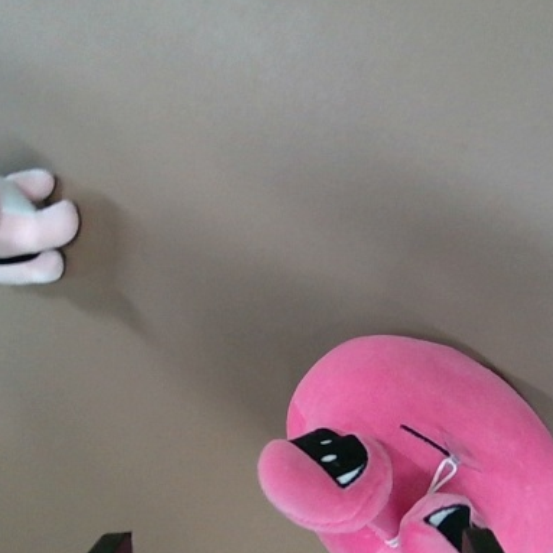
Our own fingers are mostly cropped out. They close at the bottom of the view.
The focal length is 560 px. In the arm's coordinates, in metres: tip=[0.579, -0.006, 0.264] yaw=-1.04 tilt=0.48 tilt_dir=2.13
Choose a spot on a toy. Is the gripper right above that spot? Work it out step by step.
Toy: at (462, 448)
Spot straight below the gripper: (447, 411)
Error right in the picture ≈ 0.010 m
Error up in the picture ≈ -0.016 m
Picture right, in the arm's axes = (cos(yaw), sin(yaw)) = (cos(-1.04), sin(-1.04)) = (0.506, -0.862)
Picture up, in the arm's axes = (-sin(yaw), cos(yaw)) = (0.862, 0.506)
Move = error right × picture right + error up × picture up = 0.010 × (0.506, -0.862) + (-0.016) × (0.862, 0.506) = (-0.009, -0.017) m
Goal = tip + move = (0.579, -0.006) + (-0.009, -0.017) = (0.570, -0.023) m
Distance to move = √((-0.009)² + (-0.017)²) = 0.019 m
Lined up (within 0.02 m)? 0.019 < 0.02, so yes
